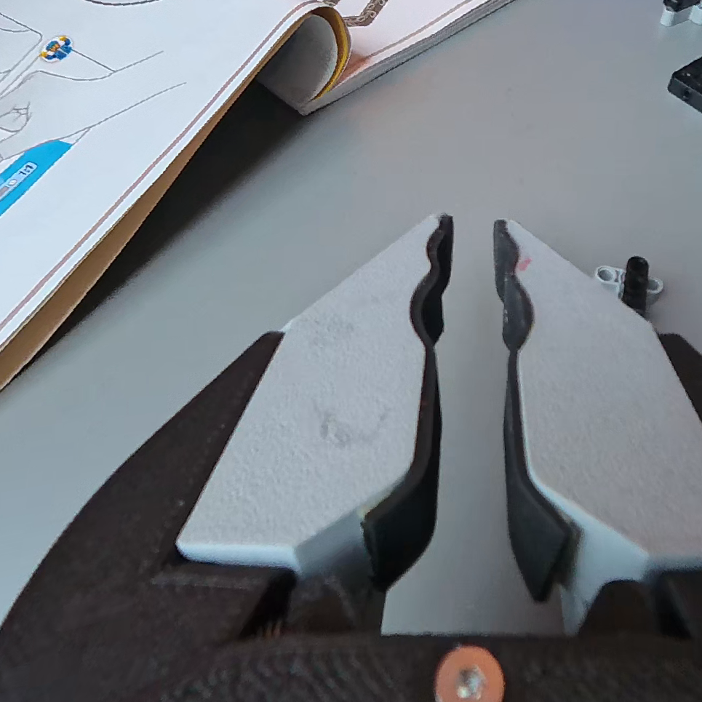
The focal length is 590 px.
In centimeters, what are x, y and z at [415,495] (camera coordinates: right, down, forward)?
(0.9, 1.7, 7.4)

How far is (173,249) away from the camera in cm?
23.1

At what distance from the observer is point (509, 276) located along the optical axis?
0.369 ft

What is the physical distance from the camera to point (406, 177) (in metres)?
0.23

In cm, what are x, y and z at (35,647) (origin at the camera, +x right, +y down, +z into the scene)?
(-2.8, 2.7, 6.8)

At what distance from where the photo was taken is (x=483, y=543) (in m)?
0.17

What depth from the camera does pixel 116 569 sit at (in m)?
0.07

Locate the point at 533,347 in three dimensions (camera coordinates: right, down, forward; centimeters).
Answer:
(3.0, -0.1, 8.9)

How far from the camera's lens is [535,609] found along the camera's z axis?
15.5 centimetres

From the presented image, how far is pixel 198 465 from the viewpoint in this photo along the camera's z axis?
8.2 centimetres

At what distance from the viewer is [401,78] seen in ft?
0.86

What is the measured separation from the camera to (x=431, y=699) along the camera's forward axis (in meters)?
0.05
